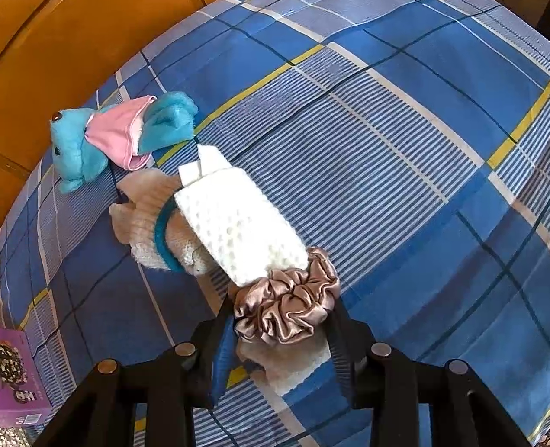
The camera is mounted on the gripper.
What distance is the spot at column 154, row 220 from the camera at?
roughly 11.8 cm
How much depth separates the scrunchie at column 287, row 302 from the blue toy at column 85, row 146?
roughly 7.3 cm
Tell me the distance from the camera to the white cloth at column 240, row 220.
roughly 9.6 cm
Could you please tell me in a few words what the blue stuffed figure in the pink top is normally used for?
Playing or cuddling
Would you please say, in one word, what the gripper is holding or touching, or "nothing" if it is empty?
Scrunchie
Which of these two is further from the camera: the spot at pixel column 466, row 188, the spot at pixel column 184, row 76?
the spot at pixel column 184, row 76
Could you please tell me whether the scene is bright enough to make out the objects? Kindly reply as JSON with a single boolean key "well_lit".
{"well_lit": true}
